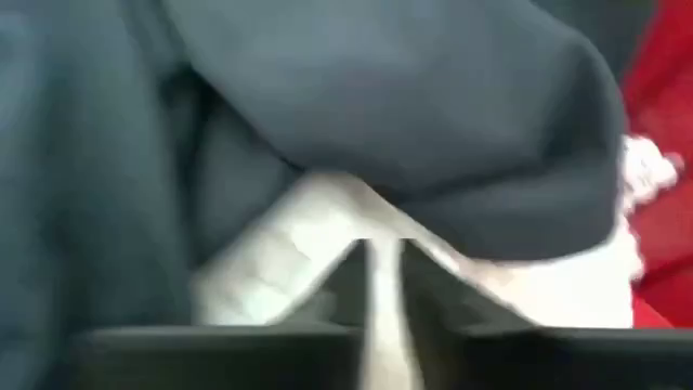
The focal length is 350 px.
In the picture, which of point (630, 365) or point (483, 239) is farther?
point (483, 239)

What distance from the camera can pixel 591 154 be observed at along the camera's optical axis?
0.378 ft

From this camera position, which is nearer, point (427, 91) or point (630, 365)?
point (630, 365)

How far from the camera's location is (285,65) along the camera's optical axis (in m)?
0.096

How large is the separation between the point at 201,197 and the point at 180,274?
0.024m

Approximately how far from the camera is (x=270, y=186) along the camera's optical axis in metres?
0.111

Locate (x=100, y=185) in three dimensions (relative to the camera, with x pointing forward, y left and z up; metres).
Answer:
(0.090, 0.064, 0.003)

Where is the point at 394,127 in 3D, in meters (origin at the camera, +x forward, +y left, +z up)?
(0.103, -0.014, 0.020)

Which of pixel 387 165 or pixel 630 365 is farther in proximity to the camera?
pixel 387 165

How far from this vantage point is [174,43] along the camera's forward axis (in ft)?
0.332

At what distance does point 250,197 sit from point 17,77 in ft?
0.200

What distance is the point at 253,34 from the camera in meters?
0.097

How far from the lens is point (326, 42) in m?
0.097

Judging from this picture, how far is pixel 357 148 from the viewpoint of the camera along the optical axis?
0.342 feet

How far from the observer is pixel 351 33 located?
0.098 meters

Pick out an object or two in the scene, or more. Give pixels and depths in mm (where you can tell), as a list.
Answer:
- white cloth [373, 255]
- black garment [434, 129]: 105 mm
